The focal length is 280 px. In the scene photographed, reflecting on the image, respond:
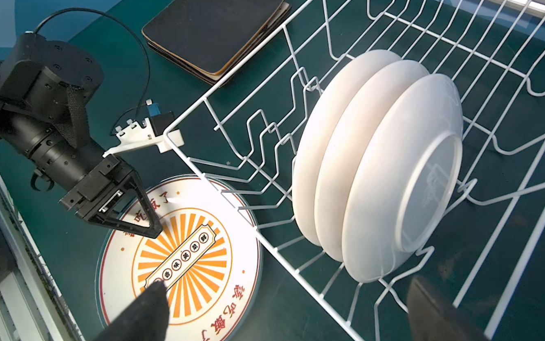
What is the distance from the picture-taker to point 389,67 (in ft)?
0.714

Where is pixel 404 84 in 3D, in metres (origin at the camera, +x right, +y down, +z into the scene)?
(0.107, -0.066, 0.212)

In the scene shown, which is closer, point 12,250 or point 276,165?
point 276,165

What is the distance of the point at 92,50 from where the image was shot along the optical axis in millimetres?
573

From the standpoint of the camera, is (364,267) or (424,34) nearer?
(364,267)

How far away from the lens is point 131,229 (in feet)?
1.170

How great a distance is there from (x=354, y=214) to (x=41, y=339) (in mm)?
419

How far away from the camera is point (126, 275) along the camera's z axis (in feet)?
1.243

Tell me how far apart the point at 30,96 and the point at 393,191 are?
1.141ft

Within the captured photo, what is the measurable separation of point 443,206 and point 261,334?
24.0 cm

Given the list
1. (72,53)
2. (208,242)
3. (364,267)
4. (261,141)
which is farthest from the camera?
(261,141)

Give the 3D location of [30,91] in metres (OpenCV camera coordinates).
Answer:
(-0.237, -0.073, 0.270)

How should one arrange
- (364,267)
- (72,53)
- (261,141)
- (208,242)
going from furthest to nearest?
(261,141) → (208,242) → (72,53) → (364,267)

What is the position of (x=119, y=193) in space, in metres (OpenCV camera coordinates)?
(-0.176, 0.023, 0.328)

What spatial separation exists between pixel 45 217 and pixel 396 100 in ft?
1.681

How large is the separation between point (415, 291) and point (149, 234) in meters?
0.345

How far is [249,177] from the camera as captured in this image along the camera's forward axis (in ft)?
1.310

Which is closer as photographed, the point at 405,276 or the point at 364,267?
the point at 364,267

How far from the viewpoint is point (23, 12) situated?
0.555 meters

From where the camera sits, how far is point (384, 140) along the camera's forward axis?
0.650 feet

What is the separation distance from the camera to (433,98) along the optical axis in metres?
0.214

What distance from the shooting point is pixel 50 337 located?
0.379 meters

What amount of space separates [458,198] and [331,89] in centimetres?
23.8
